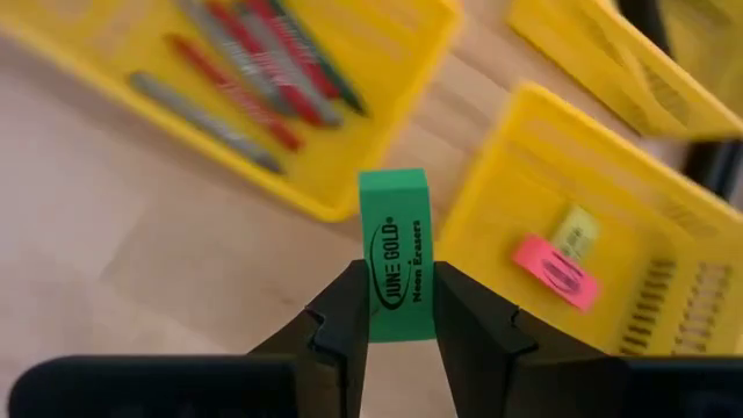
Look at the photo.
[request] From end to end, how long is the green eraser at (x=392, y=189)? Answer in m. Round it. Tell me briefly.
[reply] At full length, the green eraser at (x=392, y=189) measures close to 0.05m.
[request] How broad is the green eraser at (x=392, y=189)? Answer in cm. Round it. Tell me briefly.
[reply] A grasp on the green eraser at (x=392, y=189) requires a jaw opening of about 2cm.
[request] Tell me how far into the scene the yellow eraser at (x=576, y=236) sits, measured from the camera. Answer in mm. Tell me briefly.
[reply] The depth of the yellow eraser at (x=576, y=236) is 220mm.
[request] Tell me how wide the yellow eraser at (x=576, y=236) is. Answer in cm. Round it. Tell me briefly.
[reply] In reality, the yellow eraser at (x=576, y=236) is 2cm wide.
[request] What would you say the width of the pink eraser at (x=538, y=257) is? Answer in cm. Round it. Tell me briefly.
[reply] A grasp on the pink eraser at (x=538, y=257) requires a jaw opening of about 2cm.
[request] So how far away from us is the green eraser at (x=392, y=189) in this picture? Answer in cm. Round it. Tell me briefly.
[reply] Looking through the camera, the green eraser at (x=392, y=189) is about 10cm away.
